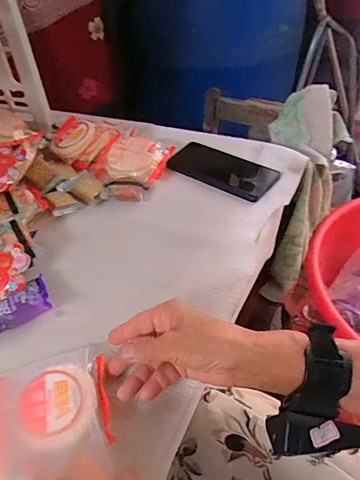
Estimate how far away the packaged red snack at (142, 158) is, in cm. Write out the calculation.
Endpoints: (101, 160), (167, 160)
Real span ≈ 10.4 cm
Span in pixels = 167 - 101 = 66 px
Focal length ≈ 390 px
Depth = focal length · real span / span in pixels = 390 · 10.4 / 66 = 61.5 cm
